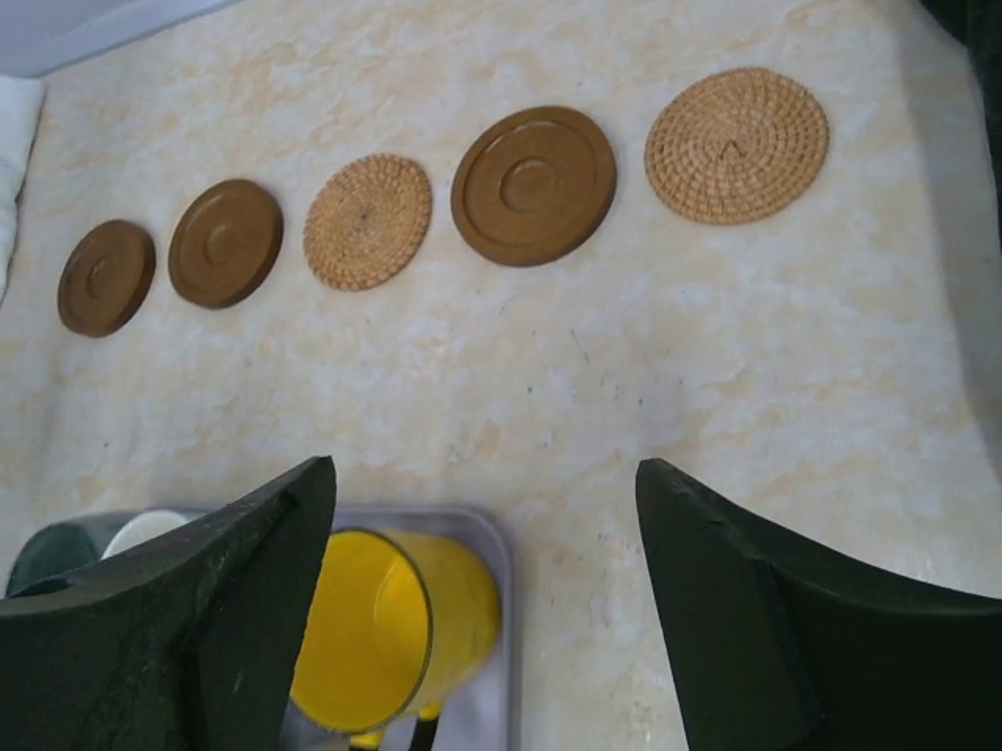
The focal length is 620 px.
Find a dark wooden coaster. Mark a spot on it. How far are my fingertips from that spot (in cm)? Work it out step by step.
Where the fingertips would meet: pixel (485, 463), depth ~ 14.9 cm
Dark wooden coaster: pixel (534, 186), depth ~ 39.1 cm
Forward = object depth - fingertip depth = 39.1 - 14.9 = 24.2 cm
Right of the fingertips ~ 2.5 cm
Down from the fingertips ~ -14.4 cm
Distance = sqrt(forward**2 + right**2 + down**2) = sqrt(24.2**2 + 2.5**2 + (-14.4)**2) = 28.3 cm
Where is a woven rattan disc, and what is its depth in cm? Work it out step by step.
Position in the image: (739, 144)
Edges: (675, 209), (799, 85)
Size in pixels = sqrt((799 - 675)**2 + (209 - 85)**2) = 175 px
Physical size ~ 9.7 cm
Distance = focal length * physical size / size in pixels = 620 * 9.7 / 175 = 34.4 cm
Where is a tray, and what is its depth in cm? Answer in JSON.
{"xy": [478, 720], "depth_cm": 32.5}
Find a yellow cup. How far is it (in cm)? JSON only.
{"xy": [404, 610], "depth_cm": 35.0}
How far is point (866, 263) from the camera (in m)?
0.31
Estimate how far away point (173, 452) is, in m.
0.46
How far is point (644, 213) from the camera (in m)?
0.36
